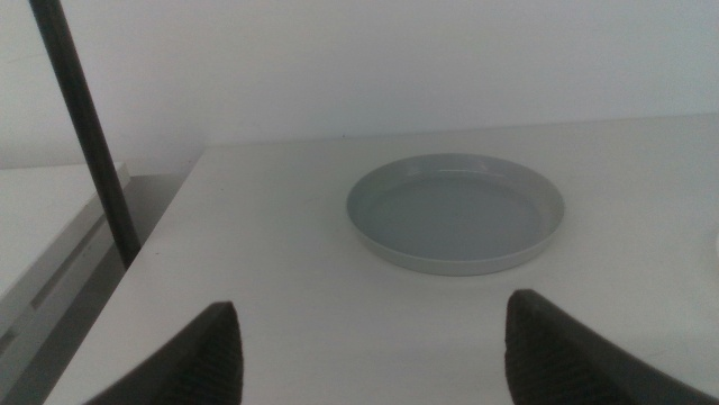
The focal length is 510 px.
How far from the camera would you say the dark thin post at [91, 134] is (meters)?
0.399
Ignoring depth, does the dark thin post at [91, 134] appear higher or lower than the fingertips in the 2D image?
higher
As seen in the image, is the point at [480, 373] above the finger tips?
no
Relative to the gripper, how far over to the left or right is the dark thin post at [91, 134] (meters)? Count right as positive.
-0.212
